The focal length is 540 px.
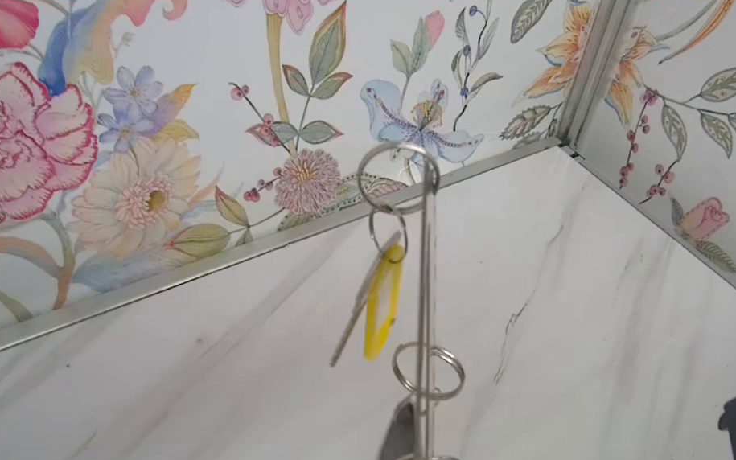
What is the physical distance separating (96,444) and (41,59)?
30.2 cm

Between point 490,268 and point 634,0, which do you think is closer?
point 490,268

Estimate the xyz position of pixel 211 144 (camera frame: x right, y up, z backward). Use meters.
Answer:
(-0.163, 0.081, -0.604)

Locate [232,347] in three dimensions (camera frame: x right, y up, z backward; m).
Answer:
(-0.135, -0.113, -0.549)

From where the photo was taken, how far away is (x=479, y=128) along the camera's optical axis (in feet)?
2.70

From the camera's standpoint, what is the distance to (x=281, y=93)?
62.1 centimetres

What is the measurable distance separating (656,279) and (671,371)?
0.14 metres

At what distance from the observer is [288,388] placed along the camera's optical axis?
519 millimetres

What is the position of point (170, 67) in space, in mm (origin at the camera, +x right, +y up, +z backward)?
(-180, 137, -542)

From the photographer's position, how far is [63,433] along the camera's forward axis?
1.565ft

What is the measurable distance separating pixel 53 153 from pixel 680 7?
75.5 centimetres

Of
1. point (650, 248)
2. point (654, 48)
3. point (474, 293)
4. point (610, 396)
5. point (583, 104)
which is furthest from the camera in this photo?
point (583, 104)

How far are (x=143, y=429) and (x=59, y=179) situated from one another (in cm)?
23.2

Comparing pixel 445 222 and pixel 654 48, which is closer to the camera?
pixel 445 222

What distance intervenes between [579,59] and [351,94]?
397mm

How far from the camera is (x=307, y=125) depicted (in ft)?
2.17

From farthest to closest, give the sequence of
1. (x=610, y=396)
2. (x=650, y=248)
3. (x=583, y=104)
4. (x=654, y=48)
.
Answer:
(x=583, y=104)
(x=654, y=48)
(x=650, y=248)
(x=610, y=396)

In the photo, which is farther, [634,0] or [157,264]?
[634,0]

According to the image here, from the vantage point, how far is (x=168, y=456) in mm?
465

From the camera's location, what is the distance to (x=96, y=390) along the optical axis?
508 mm

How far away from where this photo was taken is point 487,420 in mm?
504

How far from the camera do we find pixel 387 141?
74.0 cm

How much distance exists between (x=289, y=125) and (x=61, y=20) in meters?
0.23
